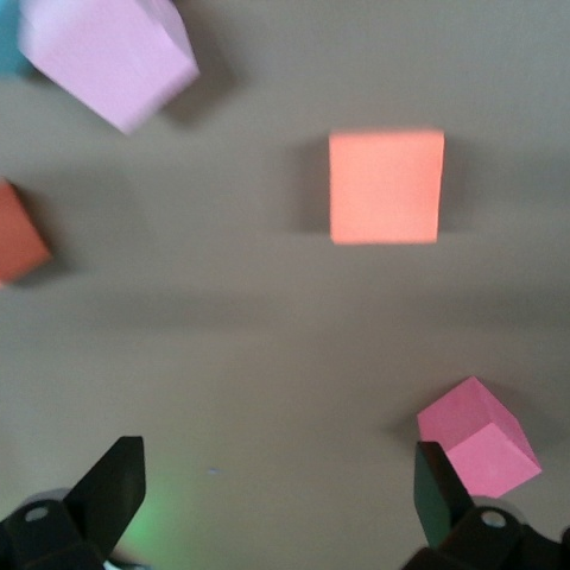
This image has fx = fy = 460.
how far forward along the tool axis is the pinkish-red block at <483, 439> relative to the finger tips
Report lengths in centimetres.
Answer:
roughly 15.1 centimetres
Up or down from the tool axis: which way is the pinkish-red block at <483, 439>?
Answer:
down
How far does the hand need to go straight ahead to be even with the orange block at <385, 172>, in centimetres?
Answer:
roughly 10.1 centimetres
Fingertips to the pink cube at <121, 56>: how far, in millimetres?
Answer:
roughly 218 millimetres
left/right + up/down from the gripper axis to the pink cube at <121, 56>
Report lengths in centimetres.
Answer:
8.8 centimetres left, 17.8 centimetres up
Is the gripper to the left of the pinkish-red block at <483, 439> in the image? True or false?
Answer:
true
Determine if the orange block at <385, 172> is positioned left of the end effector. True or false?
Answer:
false
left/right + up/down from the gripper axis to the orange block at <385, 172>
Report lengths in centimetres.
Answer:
5.2 centimetres right, 11.9 centimetres up
